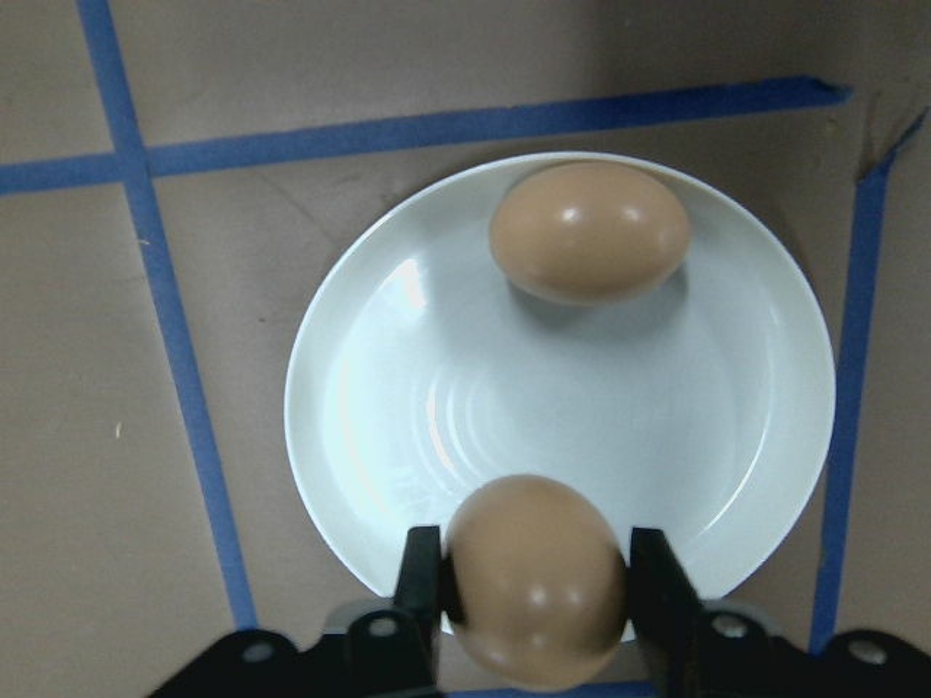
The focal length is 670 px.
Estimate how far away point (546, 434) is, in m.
0.24
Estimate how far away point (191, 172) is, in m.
0.22
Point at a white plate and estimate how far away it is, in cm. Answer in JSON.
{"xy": [437, 435], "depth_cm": 24.4}
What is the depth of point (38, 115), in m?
0.21
